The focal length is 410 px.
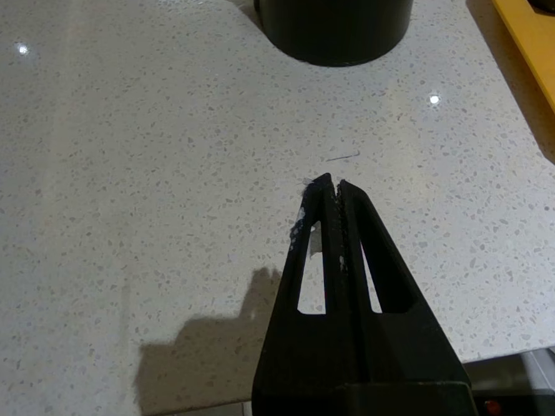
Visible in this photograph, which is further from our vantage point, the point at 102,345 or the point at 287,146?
the point at 287,146

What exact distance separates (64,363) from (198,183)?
0.457ft

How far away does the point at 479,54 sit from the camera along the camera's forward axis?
33.3 centimetres

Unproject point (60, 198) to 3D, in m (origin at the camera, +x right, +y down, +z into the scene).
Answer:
(-0.154, -0.007, 0.296)

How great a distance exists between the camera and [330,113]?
12.38 inches

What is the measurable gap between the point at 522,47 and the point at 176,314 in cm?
31.6

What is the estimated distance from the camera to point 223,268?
26.5 cm

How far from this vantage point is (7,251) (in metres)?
0.280

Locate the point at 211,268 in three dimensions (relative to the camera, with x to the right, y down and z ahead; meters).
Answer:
(-0.043, 0.039, 0.266)

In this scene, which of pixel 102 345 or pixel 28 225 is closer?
pixel 102 345

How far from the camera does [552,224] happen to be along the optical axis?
264mm

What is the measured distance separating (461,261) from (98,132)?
28.0 cm

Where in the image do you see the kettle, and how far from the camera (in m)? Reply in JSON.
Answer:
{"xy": [335, 20], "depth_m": 0.296}

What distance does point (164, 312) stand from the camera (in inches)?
10.06

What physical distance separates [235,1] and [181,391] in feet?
1.069

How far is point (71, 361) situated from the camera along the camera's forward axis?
0.247 m

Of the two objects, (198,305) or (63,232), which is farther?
(63,232)

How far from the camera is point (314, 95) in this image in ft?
1.058
